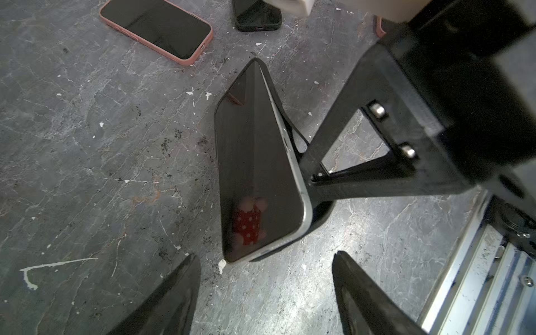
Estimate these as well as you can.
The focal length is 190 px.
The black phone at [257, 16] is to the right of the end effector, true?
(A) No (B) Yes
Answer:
A
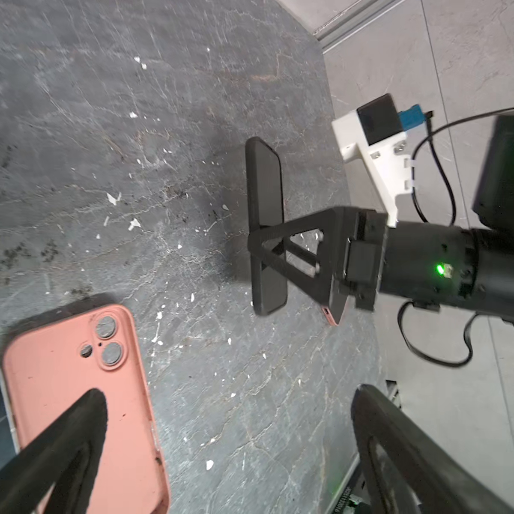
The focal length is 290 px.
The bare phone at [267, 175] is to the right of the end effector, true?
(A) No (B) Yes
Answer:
B
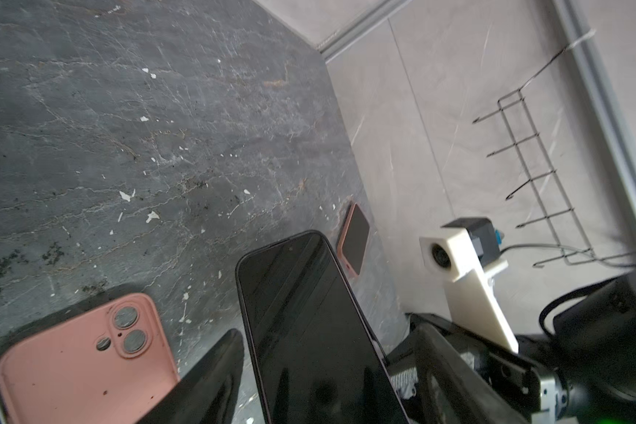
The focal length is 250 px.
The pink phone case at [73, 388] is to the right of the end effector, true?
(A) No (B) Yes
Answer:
A
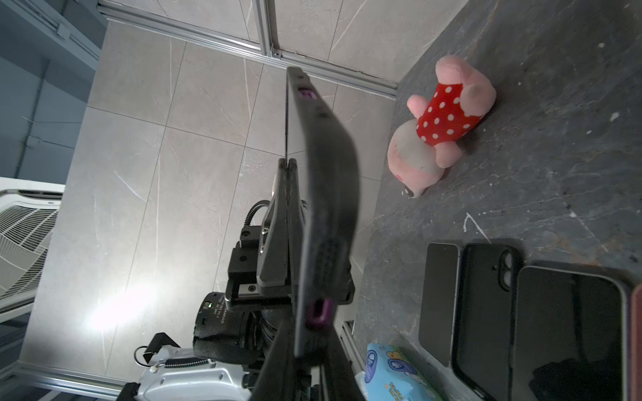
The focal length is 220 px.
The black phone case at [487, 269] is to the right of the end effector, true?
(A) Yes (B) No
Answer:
A
